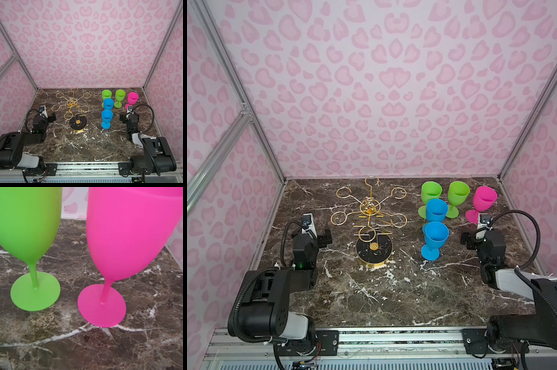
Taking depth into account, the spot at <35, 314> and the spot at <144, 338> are 153 millimeters apart.
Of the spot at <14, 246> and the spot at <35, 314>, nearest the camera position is the spot at <14, 246>.
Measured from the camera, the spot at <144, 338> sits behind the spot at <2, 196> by 103 millimeters.
